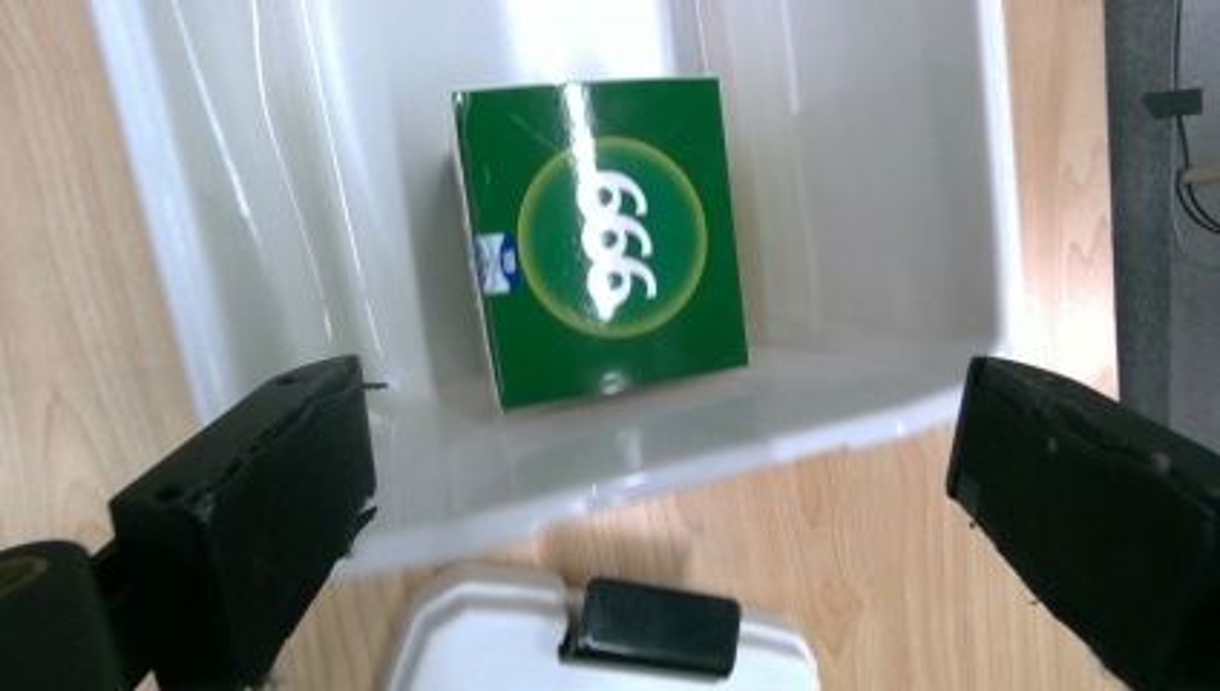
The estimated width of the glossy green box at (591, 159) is 0.071 metres.
